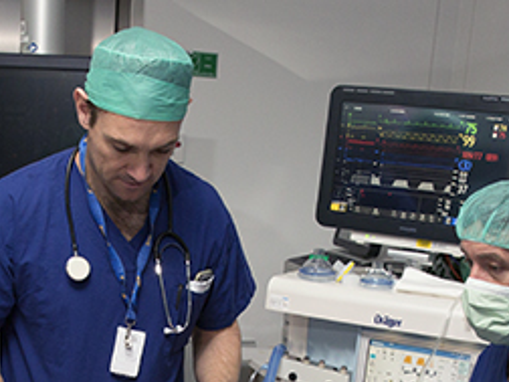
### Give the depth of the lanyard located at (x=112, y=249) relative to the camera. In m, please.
2.183 metres

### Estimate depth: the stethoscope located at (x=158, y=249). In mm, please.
2211 millimetres

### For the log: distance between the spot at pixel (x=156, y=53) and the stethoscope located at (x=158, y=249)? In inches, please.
14.7 inches

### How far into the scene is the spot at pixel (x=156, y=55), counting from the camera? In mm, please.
2061 millimetres

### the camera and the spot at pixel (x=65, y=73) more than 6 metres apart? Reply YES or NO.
NO

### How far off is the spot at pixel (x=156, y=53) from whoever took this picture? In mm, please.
2066 millimetres

